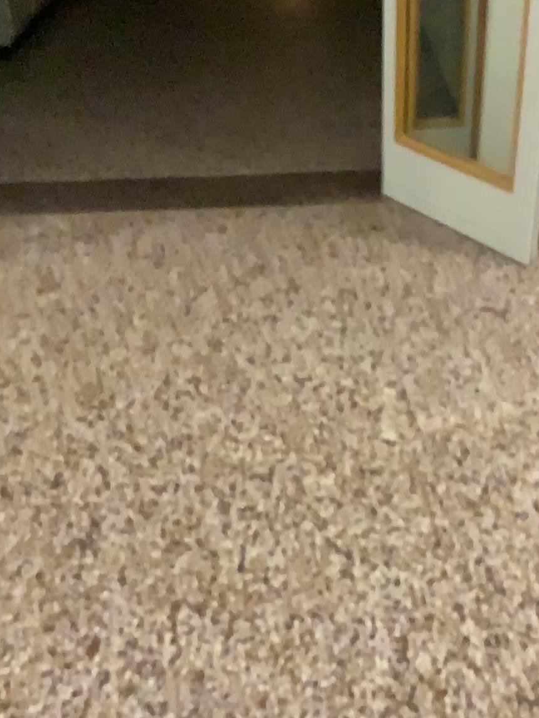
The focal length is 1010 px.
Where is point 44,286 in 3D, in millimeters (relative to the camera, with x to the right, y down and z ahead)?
(-848, -271, 3913)

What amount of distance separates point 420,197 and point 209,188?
0.98 meters

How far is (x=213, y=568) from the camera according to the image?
252cm

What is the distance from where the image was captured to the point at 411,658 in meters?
2.23

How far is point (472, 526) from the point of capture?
2.59 m

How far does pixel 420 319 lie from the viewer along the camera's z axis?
3.51 m

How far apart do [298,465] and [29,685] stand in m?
0.97

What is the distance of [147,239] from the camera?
4.23m

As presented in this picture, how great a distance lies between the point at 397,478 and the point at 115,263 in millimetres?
1745

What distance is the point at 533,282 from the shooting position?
3699mm

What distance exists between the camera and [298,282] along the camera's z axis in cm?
382

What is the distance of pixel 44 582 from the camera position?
252cm

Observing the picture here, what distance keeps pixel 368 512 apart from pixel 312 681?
59cm

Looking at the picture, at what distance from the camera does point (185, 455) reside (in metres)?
2.93

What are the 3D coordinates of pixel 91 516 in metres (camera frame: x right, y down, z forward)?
(-0.48, 0.42, 2.72)

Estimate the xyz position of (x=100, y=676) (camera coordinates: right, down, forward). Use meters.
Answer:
(-0.38, 0.71, 2.25)
